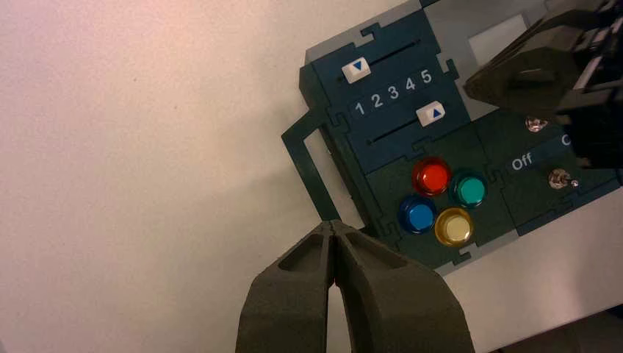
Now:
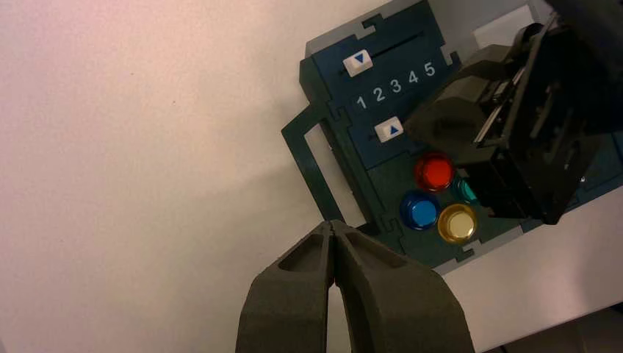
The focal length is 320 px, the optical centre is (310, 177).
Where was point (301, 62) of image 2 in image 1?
[301, 68]
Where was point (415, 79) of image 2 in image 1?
[412, 85]
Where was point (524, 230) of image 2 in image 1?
[520, 233]
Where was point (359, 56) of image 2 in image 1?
[357, 64]
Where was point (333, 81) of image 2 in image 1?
[332, 87]
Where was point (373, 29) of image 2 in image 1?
[371, 37]
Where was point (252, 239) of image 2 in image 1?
[252, 242]
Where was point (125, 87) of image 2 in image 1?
[127, 92]
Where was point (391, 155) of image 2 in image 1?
[389, 160]
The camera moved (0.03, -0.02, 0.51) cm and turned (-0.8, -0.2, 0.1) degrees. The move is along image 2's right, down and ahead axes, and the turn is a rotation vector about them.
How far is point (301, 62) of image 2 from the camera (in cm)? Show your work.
In image 1: (301, 68)
Lens distortion: small
Without the rotation = (301, 68) rotated by (0.8, 0.2, -0.1) degrees = (302, 63)
Parallax in x = 302 - 301 = 1 px, too small to triangulate
Estimated depth ≈ 24.4 cm
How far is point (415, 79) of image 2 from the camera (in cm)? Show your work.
In image 1: (412, 85)
Lens distortion: small
Without the rotation = (412, 85) rotated by (0.8, 0.2, -0.1) degrees = (413, 80)
Parallax in x = 413 - 415 = -2 px, too small to triangulate
Estimated depth ≈ 24.8 cm
